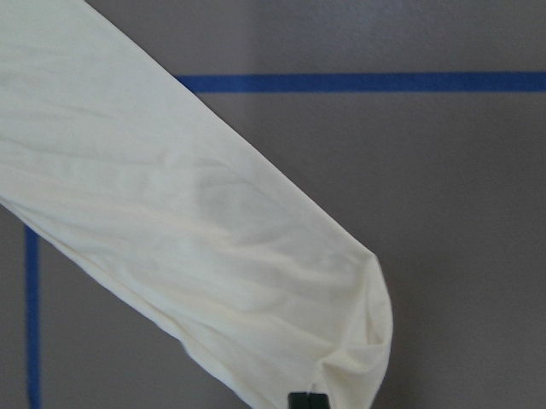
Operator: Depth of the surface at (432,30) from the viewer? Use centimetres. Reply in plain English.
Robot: The surface at (432,30) sits 20.6 cm from the camera.
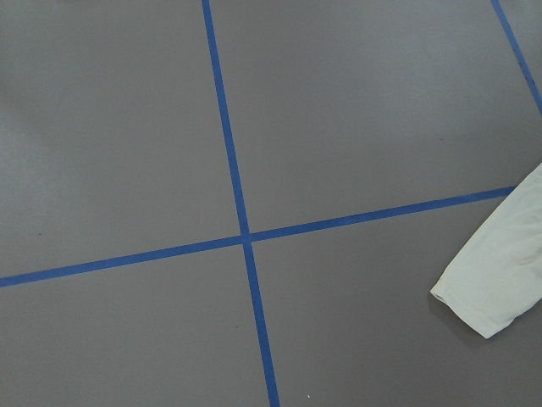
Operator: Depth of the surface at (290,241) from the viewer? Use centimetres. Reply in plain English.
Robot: The surface at (290,241) sits 44.5 cm from the camera.
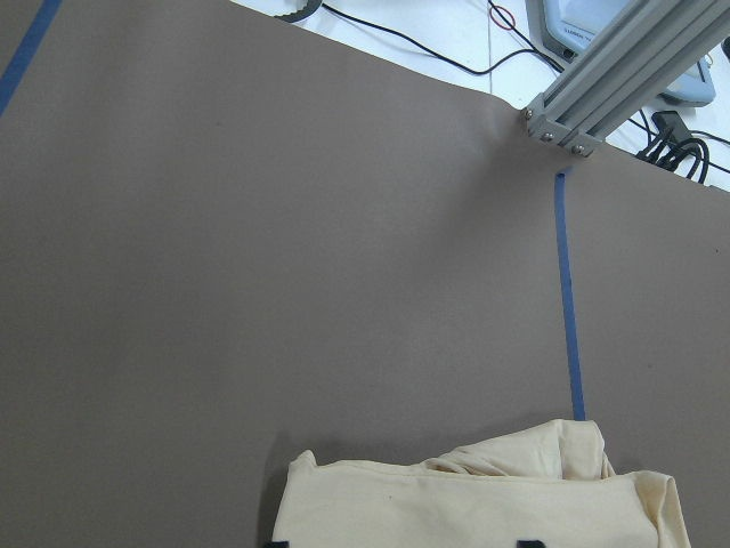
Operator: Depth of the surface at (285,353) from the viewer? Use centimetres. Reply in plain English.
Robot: The surface at (285,353) sits 30.6 cm from the camera.
